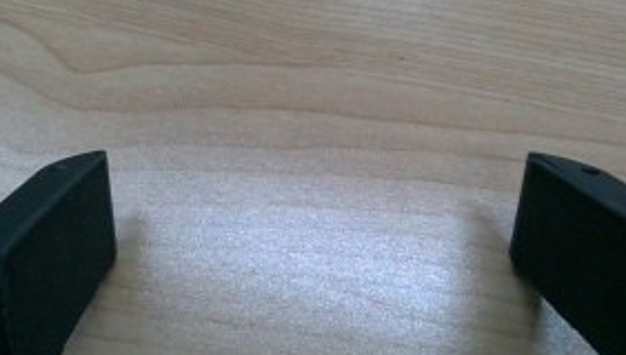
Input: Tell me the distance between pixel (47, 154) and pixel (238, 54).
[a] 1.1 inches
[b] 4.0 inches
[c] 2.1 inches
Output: c
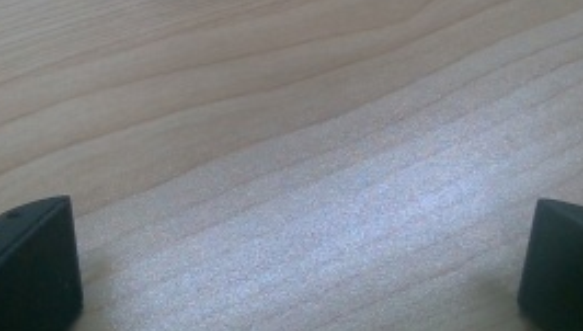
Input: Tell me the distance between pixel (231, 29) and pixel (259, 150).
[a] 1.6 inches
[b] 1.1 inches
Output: a
